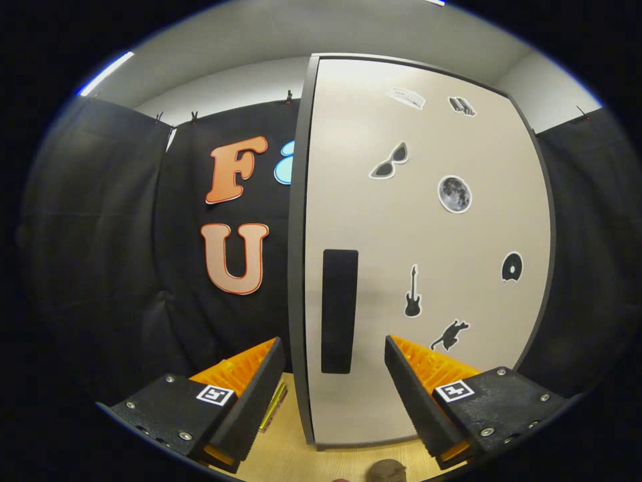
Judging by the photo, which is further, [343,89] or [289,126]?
[289,126]

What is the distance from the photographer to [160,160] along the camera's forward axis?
0.819 m

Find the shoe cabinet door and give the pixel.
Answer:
(426, 254)

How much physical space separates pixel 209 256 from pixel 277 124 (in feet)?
2.204

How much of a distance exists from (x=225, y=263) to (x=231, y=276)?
64 mm

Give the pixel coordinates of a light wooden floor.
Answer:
(285, 442)

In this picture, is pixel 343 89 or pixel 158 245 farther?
pixel 158 245

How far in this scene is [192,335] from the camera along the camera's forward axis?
2.666ft

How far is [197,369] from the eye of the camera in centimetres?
79.7

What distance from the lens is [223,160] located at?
79.6cm

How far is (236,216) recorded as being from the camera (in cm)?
78.8

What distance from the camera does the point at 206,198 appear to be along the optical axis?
806 mm

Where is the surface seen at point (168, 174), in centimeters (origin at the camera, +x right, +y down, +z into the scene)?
(-73.7, -37.4, 82.0)

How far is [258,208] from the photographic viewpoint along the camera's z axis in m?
0.771

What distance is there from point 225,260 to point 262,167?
434mm

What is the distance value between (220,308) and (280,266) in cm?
36.4

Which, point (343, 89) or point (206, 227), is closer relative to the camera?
point (343, 89)

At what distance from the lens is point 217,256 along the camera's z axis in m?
0.807

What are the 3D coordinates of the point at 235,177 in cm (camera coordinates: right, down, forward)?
(-33.8, -29.1, 78.8)
